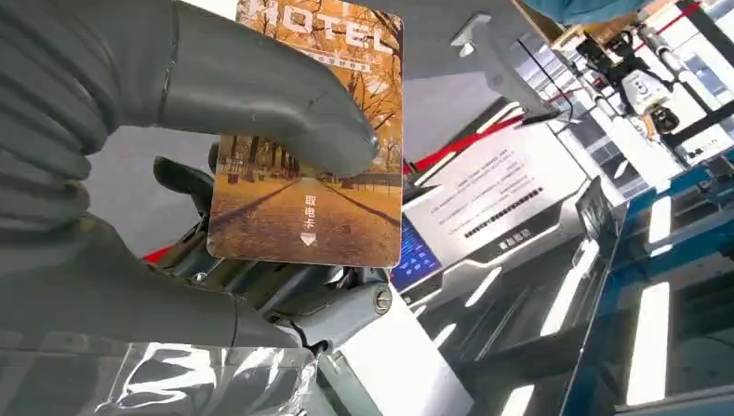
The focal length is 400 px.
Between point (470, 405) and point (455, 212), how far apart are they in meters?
3.253

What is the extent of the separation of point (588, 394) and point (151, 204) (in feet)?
9.634

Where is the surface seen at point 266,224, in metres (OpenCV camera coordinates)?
(-0.028, 0.005, 0.111)

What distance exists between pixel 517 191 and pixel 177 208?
4.768m

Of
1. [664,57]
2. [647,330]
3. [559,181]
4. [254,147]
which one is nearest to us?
[254,147]

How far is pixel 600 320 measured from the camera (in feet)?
9.865

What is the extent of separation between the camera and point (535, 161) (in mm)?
5976

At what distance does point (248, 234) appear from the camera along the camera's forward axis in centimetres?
10.9

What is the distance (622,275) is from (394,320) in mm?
2076

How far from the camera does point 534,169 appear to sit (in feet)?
19.521

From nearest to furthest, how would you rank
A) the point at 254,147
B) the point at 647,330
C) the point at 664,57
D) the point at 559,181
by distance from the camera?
the point at 254,147
the point at 647,330
the point at 664,57
the point at 559,181

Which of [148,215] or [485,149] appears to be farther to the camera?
[485,149]

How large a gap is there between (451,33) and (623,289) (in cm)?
254.1

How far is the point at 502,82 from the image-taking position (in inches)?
122.07

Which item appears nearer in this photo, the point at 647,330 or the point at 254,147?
the point at 254,147

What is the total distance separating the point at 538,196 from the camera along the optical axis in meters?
5.841

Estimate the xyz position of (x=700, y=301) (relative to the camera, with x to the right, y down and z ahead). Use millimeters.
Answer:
(2322, 654, 2802)

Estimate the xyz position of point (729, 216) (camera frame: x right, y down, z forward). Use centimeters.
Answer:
(288.3, 6.6, 320.2)

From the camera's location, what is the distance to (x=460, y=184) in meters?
6.292

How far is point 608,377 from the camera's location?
2.584 m

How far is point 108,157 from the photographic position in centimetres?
192.9

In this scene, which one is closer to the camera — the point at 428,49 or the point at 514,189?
the point at 428,49

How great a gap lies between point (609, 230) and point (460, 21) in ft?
9.737
